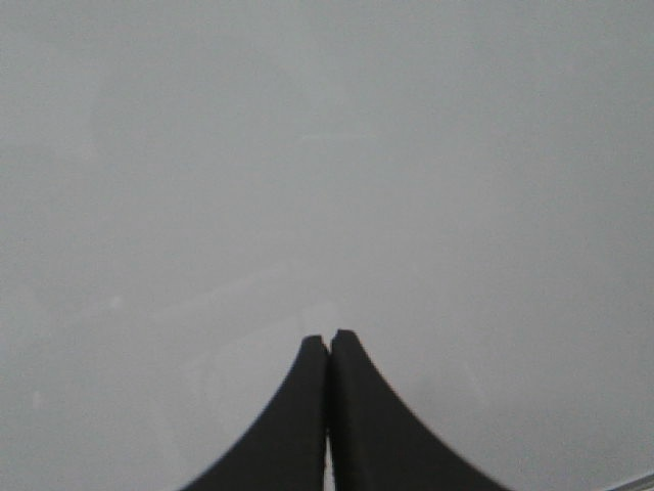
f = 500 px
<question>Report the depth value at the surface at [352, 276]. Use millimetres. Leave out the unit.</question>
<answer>254</answer>
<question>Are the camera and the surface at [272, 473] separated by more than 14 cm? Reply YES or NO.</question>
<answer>NO</answer>
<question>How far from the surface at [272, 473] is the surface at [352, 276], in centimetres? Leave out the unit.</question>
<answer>19.1</answer>
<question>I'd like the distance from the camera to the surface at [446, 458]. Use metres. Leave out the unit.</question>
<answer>0.068</answer>
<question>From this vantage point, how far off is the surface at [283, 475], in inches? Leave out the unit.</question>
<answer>2.5</answer>
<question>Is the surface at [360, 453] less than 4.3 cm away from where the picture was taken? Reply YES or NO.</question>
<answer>NO</answer>
